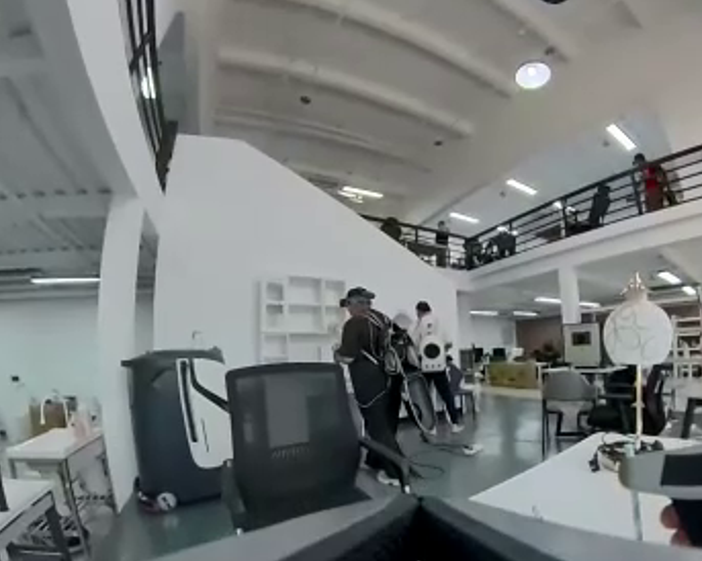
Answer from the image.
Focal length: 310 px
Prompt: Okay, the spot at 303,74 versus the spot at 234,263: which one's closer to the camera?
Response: The spot at 234,263

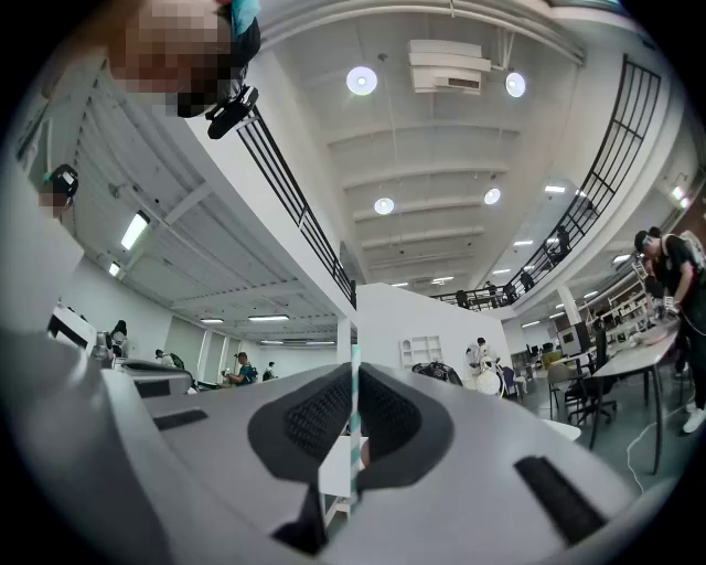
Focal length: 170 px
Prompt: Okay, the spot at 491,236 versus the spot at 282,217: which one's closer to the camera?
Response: The spot at 282,217

